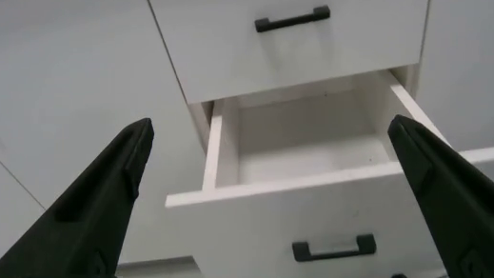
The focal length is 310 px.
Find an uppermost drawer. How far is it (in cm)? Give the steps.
Position in the image: (234, 61)
Edges: (164, 37), (422, 37)
Size in pixels = 422 − 164 = 258 px
Real size ≈ 38.3 cm
Distance = focal length × real size ÷ size in pixels = 310 × 38.3 ÷ 258 = 46.0 cm
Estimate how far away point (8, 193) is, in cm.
66.4
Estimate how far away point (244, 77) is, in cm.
49.9
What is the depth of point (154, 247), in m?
0.771
